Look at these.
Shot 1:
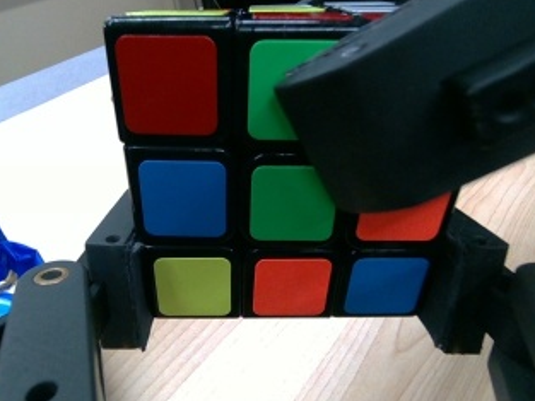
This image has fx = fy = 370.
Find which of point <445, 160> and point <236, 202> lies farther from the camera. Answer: point <236, 202>
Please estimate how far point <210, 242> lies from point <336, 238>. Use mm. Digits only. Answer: 25
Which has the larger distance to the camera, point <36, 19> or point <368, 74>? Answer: point <36, 19>
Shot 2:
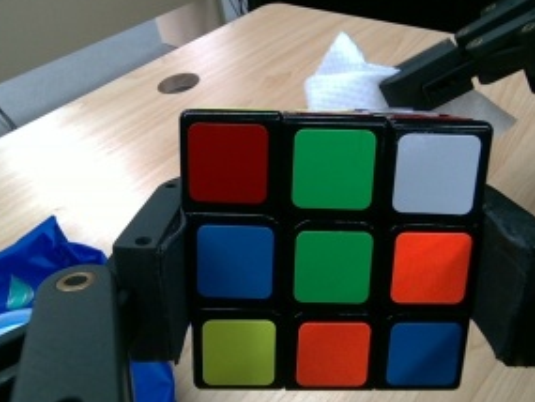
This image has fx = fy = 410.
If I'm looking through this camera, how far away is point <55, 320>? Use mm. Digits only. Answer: 62
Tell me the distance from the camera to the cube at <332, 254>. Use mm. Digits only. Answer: 83
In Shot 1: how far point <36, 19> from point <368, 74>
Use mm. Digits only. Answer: 1679
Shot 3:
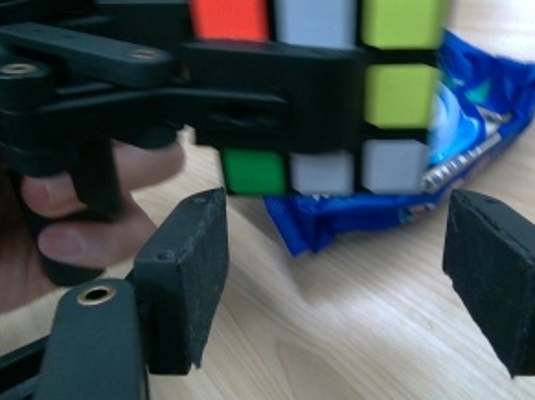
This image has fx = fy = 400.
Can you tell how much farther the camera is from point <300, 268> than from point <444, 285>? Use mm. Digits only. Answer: 35
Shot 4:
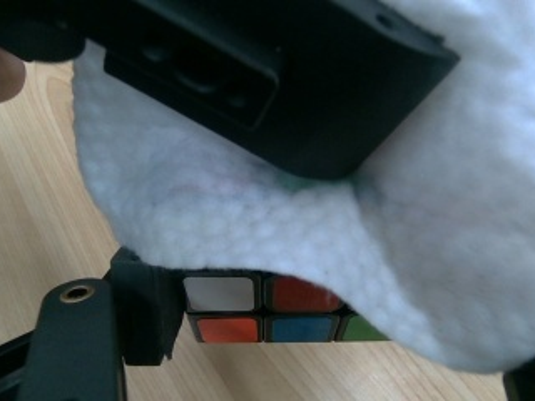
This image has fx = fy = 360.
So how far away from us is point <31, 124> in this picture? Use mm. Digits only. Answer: 229
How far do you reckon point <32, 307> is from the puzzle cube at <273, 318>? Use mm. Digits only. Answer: 118
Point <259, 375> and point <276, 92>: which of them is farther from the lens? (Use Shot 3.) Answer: point <259, 375>
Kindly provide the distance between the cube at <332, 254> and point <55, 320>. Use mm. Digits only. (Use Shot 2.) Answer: 51
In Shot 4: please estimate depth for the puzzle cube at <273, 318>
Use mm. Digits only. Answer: 108
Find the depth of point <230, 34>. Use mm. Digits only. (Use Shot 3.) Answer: 75
